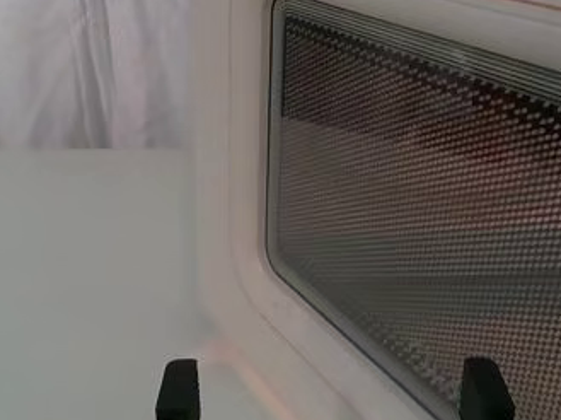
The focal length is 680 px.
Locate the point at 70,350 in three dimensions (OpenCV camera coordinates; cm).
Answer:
(-11.4, 7.6, 37.6)

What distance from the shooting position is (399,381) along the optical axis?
0.25 meters

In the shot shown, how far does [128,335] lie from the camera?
0.39 m

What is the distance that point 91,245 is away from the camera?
47.4 cm

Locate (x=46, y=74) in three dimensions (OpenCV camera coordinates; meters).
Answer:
(-0.229, -0.134, 0.657)

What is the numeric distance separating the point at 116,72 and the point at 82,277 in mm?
290

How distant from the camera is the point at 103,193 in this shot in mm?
544

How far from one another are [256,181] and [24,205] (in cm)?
29.1

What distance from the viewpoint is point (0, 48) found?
0.64m

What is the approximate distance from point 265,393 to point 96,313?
0.405 feet

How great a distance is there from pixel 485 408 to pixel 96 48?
0.57 metres

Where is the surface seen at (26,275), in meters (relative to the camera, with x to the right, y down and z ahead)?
(-0.162, 0.041, 0.439)

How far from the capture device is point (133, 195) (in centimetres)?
54.1

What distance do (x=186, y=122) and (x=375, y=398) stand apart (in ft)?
1.58

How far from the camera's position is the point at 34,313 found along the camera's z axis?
405 mm

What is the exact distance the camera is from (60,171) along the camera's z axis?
580 millimetres

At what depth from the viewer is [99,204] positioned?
52.6 cm

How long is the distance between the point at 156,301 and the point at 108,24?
1.107 ft
